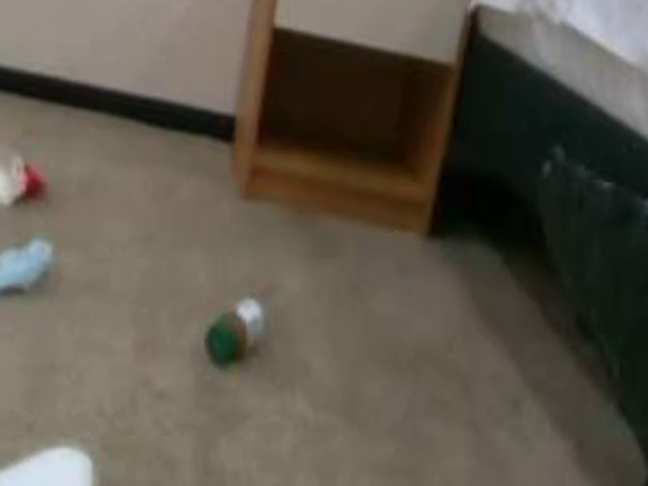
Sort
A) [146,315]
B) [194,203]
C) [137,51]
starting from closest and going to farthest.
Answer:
[146,315], [194,203], [137,51]

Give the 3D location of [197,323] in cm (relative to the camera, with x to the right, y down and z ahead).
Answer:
(-19.1, 9.0, 114.5)

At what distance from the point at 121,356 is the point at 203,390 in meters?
0.12

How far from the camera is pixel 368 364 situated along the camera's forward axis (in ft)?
3.89

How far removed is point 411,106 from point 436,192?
15.5 centimetres

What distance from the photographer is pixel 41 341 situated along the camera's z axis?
99.0 cm

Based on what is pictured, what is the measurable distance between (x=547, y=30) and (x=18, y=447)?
0.93m

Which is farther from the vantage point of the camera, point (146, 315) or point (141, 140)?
point (141, 140)

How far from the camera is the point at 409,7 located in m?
1.55

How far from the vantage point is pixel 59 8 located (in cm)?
172.8

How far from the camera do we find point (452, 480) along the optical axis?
1.02 m

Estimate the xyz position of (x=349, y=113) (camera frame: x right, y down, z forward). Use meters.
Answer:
(0.049, -0.220, 1.766)

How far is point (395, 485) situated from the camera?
0.97 metres

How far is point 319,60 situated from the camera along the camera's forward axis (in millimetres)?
1720

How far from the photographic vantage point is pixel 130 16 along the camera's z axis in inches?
69.50

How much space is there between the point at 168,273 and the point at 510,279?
2.280ft

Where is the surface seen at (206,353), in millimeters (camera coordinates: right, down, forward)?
(-168, 117, 1091)

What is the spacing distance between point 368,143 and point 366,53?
0.506 ft

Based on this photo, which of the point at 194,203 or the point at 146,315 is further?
the point at 194,203

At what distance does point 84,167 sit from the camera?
1.51 metres

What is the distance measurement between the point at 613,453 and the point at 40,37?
52.58 inches

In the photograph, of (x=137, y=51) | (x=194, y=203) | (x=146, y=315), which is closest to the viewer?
(x=146, y=315)
